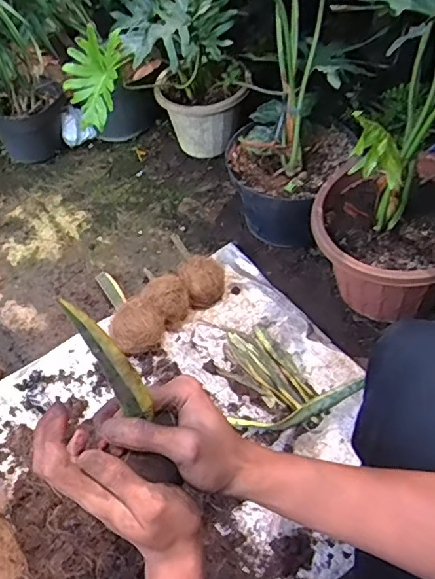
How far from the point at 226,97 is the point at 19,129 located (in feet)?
1.825

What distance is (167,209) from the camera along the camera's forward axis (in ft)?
4.223

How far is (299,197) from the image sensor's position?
3.374 ft

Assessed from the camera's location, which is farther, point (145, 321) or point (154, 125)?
point (154, 125)

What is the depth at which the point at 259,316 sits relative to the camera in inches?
42.50

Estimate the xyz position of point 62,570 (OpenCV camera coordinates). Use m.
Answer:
(-0.242, 0.437, 0.776)

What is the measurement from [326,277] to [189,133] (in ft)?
1.696

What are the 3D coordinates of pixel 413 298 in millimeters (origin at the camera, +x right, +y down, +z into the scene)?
(350, 16, 972)

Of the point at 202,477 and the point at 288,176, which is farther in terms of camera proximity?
the point at 288,176

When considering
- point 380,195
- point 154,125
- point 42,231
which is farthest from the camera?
point 154,125

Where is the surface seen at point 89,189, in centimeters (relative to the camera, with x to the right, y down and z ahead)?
(-34.1, -26.5, 134.0)

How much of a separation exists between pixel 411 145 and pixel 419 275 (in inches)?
8.26

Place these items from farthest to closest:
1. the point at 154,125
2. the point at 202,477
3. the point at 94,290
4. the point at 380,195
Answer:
the point at 154,125 → the point at 94,290 → the point at 380,195 → the point at 202,477

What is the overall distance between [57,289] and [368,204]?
679 millimetres

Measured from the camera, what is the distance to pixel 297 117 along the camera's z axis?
3.397 feet

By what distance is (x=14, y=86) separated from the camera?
126.4 centimetres

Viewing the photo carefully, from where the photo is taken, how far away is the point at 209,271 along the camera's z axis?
3.456 feet

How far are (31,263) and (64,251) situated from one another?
0.082m

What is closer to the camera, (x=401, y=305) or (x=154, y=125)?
(x=401, y=305)

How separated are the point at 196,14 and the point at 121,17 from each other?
0.618ft

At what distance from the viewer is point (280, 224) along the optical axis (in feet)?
3.692

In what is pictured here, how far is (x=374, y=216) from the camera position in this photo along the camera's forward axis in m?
0.949

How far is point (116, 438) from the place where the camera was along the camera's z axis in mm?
350
